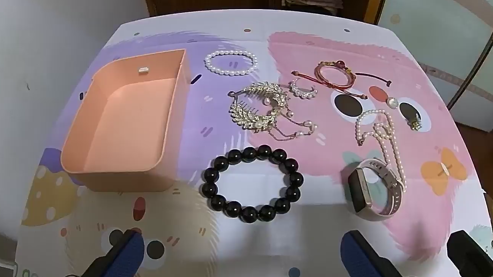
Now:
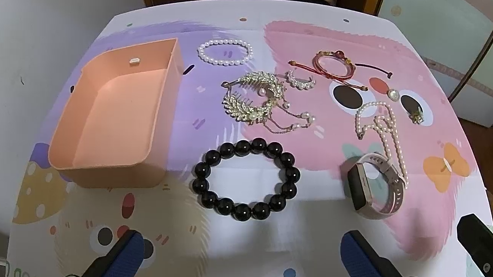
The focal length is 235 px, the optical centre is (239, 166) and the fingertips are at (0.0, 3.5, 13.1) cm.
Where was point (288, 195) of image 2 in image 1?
[292, 199]
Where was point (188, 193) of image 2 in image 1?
[198, 197]
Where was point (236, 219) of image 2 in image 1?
[244, 221]
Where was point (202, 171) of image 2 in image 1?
[210, 176]
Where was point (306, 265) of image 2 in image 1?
[307, 266]
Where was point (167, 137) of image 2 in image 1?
[177, 144]
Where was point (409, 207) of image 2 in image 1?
[407, 210]
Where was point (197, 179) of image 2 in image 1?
[206, 183]
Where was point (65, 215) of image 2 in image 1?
[76, 217]
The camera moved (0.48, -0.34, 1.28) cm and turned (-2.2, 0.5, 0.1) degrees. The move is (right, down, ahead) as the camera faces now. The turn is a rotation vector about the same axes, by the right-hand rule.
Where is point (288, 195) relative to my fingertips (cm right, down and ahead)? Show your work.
In image 1: (292, 199)
Lens distortion: small
With the camera's turn undone = (292, 199) rotated by (2.2, -0.5, -0.1) degrees = (290, 190)
Shift in y = 190 - 195 = -5 px, too small to triangulate
Depth: about 20.3 cm
Right of the camera = (x - centre x) * depth / focal length = (288 - 239) * 20.3 / 235 = 4.2 cm
Down from the camera = (y - centre y) * depth / focal length = (195 - 166) * 20.3 / 235 = 2.5 cm
From the fingertips = (right, down, depth) - fingertips = (4.2, 2.5, 20.3) - (0.0, 3.5, 13.1) = (4.2, -1.0, 7.2) cm
If I closed now, would that point be between the fingertips? no
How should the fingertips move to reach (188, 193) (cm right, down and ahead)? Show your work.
In image 1: (198, 197)
Lens distortion: small
With the camera's turn undone = (198, 197) rotated by (2.2, -0.5, -0.1) degrees = (196, 188)
Shift in x = 196 - 188 = 8 px, too small to triangulate
Depth: about 21.3 cm
Right of the camera = (x - centre x) * depth / focal length = (188 - 239) * 21.3 / 235 = -4.6 cm
Down from the camera = (y - centre y) * depth / focal length = (193 - 166) * 21.3 / 235 = 2.4 cm
From the fingertips = (right, down, depth) - fingertips = (-4.6, 2.4, 21.3) - (0.0, 3.5, 13.1) = (-4.6, -1.1, 8.2) cm
If I closed now, would that point be between the fingertips? no
